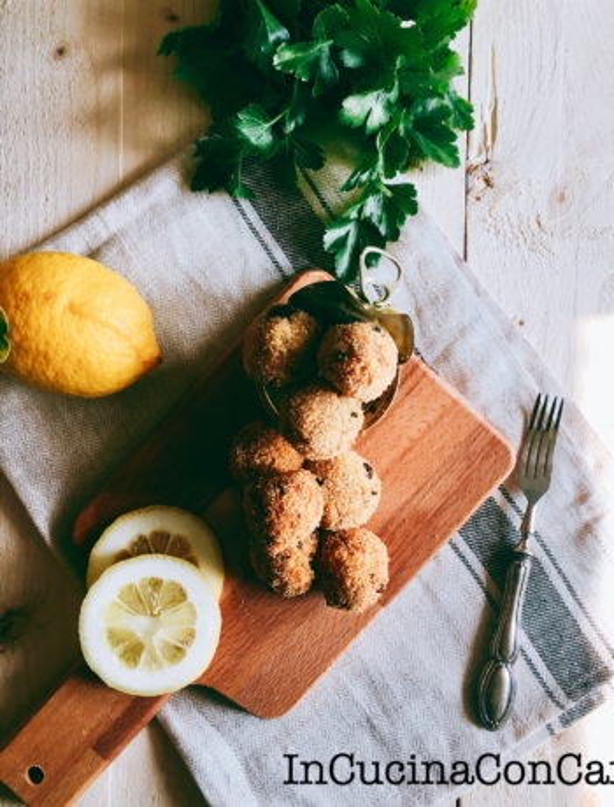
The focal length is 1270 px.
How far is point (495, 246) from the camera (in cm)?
74.0
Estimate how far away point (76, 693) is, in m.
0.684
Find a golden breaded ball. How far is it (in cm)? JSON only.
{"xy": [346, 490], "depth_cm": 64.4}
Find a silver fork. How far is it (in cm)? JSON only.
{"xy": [520, 567], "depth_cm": 71.7}
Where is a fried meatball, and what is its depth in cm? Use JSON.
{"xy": [281, 346], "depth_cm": 62.1}
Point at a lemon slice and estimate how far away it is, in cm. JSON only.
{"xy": [149, 625], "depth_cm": 65.2}
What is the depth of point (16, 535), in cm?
71.6
